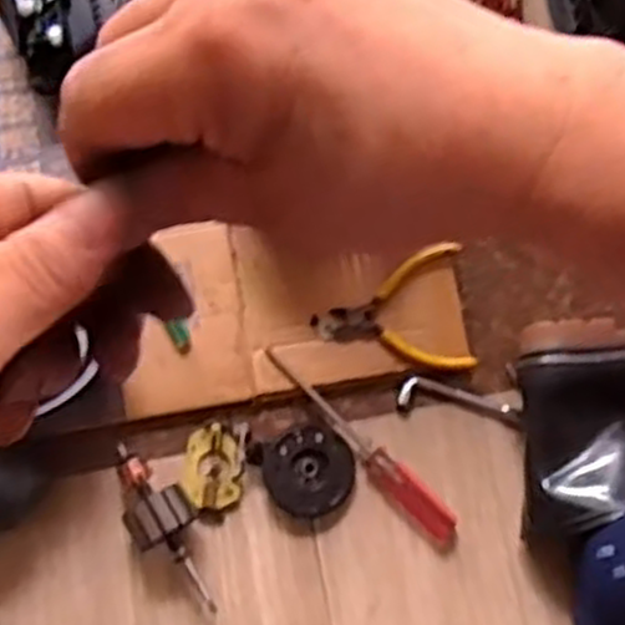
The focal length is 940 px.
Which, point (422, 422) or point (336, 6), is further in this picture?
point (422, 422)

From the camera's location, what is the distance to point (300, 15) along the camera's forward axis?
20.5 cm

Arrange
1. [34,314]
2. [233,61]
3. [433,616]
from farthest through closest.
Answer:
[433,616] > [34,314] > [233,61]

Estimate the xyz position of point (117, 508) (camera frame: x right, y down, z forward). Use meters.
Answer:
(-0.148, 0.149, 0.727)

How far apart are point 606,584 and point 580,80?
1.707ft

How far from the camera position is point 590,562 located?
2.157 feet

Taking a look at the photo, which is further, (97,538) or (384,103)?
(97,538)

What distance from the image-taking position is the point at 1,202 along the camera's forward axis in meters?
0.242

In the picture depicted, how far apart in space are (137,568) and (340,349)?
0.739 ft

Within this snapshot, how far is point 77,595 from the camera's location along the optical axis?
723mm

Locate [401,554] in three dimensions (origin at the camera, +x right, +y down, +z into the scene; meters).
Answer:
(0.068, 0.186, 0.722)

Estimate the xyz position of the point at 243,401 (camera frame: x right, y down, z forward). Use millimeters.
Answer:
(-54, 70, 742)

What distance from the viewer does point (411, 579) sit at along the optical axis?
720mm

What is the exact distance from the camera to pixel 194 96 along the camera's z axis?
0.207m

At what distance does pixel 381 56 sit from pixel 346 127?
0.018 meters

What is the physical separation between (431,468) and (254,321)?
0.596 ft

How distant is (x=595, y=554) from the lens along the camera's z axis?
25.38 inches

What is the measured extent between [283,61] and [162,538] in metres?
0.540

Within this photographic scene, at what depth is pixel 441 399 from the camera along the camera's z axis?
75.2 centimetres

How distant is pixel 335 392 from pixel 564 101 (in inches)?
21.17

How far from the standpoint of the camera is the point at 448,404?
752 millimetres

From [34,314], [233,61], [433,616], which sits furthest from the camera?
[433,616]
